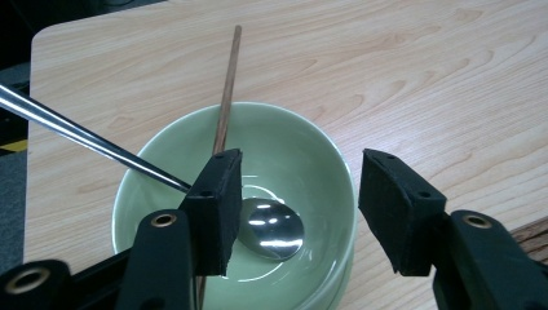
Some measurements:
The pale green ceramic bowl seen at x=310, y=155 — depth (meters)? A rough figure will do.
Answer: about 0.17 meters
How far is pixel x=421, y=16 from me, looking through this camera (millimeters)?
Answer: about 338 millimeters
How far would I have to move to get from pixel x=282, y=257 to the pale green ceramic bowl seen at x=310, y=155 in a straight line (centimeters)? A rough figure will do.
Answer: about 6 centimeters
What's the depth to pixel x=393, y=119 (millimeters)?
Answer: about 255 millimeters
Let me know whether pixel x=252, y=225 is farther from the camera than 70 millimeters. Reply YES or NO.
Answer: YES
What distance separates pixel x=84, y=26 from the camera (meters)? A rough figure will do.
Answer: about 0.33 meters
